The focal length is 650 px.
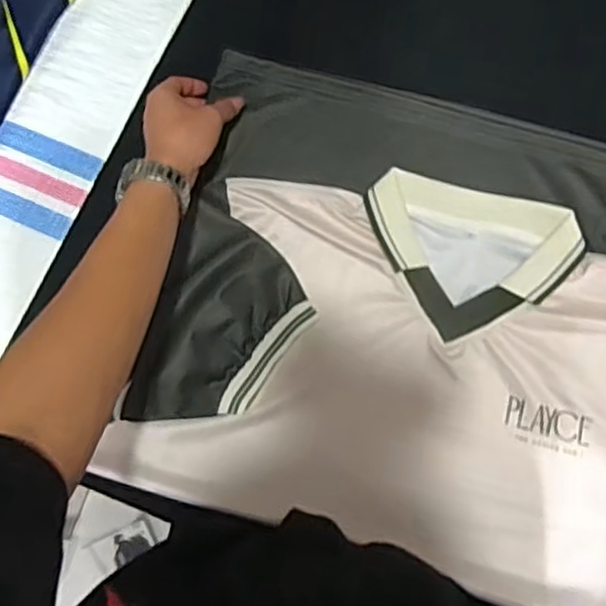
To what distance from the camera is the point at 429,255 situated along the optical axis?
0.652 m

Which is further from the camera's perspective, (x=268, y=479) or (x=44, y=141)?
(x=44, y=141)

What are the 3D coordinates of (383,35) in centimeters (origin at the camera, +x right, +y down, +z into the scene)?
(9.9, -32.9, 75.1)

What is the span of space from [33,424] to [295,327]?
0.287 m

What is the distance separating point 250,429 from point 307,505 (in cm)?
8.4

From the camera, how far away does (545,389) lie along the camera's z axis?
2.088 feet

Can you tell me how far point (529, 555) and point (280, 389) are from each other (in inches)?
10.63

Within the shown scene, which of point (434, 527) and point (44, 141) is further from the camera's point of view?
point (44, 141)

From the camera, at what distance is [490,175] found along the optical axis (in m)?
0.661

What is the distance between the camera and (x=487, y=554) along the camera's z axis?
2.069 feet

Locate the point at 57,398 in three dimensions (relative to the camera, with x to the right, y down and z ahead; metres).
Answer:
(-0.152, 0.055, 0.438)

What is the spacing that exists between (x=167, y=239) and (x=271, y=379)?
0.605ft

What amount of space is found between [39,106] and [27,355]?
38.2 centimetres

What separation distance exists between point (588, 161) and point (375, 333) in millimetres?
283

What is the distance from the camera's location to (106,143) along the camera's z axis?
701 mm

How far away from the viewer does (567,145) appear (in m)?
0.652

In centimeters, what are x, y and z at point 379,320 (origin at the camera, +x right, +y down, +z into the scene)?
(7.8, 1.3, 65.4)

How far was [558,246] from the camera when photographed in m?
0.624

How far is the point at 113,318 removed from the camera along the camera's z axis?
1.583 feet

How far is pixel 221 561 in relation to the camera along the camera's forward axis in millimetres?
600
